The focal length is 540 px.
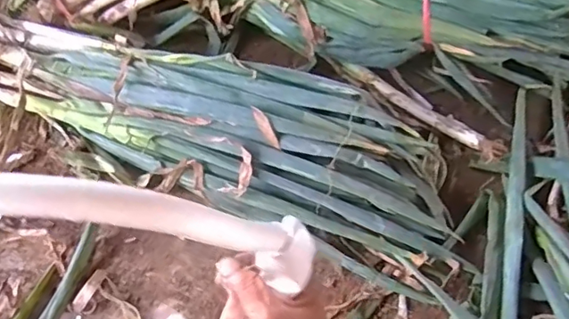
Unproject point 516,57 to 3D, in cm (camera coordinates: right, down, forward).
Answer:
(40.3, -17.5, 100.6)

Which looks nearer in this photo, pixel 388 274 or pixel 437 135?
pixel 388 274

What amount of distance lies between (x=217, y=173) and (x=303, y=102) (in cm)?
17.7

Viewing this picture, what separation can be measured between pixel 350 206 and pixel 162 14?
1.754 feet

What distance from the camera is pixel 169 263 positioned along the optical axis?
80.3 cm

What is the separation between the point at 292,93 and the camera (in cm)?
87.4

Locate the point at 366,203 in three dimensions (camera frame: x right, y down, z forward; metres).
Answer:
(0.127, 0.070, 0.851)

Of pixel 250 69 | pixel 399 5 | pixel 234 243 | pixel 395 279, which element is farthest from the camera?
pixel 399 5

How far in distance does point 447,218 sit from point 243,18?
1.761 ft

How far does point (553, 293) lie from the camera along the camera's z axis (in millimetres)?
819

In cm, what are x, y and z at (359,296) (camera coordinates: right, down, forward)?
(11.1, 20.3, 79.6)

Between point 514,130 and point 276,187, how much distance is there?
1.428 feet

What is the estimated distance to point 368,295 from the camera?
0.799 metres

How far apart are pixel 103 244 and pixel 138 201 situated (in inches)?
22.65

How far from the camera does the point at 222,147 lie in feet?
2.792

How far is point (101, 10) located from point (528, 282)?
0.884 m

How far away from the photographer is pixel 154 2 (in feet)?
3.386

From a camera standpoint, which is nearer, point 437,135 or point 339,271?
point 339,271

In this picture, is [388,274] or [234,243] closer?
[234,243]

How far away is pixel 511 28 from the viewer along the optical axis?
96.6cm

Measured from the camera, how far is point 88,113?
0.897 m

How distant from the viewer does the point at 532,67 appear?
41.89 inches

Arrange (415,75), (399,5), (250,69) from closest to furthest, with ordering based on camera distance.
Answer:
(250,69) < (399,5) < (415,75)
